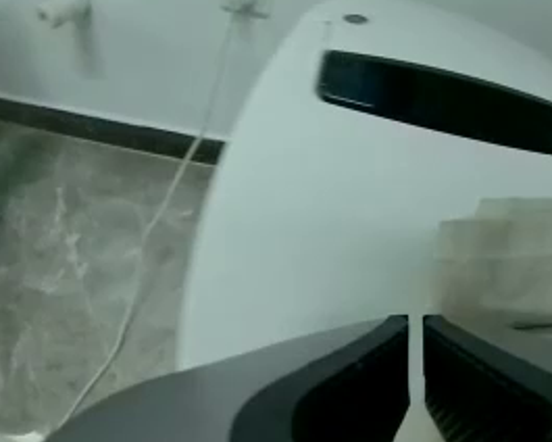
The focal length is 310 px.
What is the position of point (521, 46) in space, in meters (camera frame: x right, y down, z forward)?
(0.283, -0.213, 0.261)

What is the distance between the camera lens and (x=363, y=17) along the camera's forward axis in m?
0.230

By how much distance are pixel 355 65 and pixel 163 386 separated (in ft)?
0.668

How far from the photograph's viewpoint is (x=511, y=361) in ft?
0.208

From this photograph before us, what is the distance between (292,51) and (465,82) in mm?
135

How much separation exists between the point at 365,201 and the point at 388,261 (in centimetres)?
3.7

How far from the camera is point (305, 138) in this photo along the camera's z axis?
19.2 cm

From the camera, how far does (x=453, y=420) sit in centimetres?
8.6

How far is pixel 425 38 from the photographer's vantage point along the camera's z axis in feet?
0.708

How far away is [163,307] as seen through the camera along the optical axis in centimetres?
64.4

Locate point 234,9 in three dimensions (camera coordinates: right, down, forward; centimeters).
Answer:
(-8.9, -32.8, 46.0)

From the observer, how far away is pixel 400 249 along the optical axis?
164mm

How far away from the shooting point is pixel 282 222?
0.172 metres

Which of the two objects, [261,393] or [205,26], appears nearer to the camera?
[261,393]

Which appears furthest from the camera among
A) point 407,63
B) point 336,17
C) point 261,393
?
point 336,17

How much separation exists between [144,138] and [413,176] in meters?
0.747

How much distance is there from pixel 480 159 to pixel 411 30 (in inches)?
5.40

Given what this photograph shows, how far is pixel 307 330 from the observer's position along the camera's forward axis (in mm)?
151

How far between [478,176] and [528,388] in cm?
16.5

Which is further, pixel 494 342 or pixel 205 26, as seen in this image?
pixel 205 26

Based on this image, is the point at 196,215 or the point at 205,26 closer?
the point at 205,26

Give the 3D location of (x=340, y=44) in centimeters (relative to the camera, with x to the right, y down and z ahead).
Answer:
(4.0, -12.9, 20.8)

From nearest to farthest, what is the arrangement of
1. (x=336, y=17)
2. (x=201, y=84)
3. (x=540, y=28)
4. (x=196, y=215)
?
(x=336, y=17) < (x=540, y=28) < (x=201, y=84) < (x=196, y=215)
